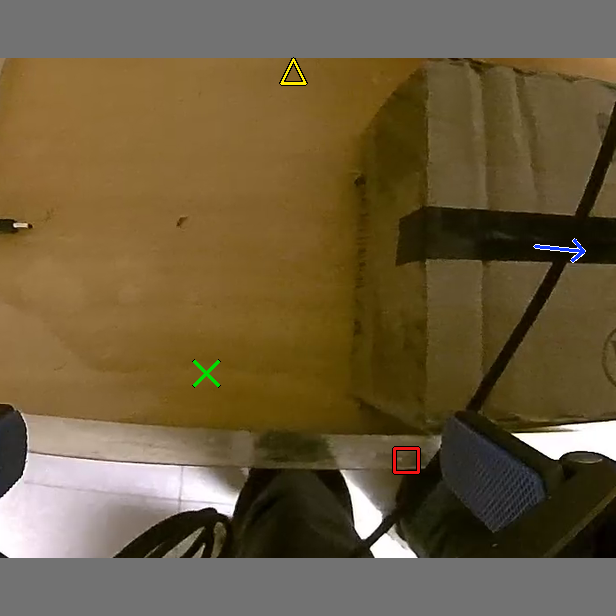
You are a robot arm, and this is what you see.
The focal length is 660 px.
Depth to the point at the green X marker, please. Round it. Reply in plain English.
Depth: 0.29 m.

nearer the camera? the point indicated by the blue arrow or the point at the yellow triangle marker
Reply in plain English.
Looks like the point indicated by the blue arrow.

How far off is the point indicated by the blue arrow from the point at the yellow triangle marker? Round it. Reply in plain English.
Somewhere around 0.16 m.

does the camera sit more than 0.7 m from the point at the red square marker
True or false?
False.

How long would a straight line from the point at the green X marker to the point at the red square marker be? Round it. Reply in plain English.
I'd say 0.10 m.

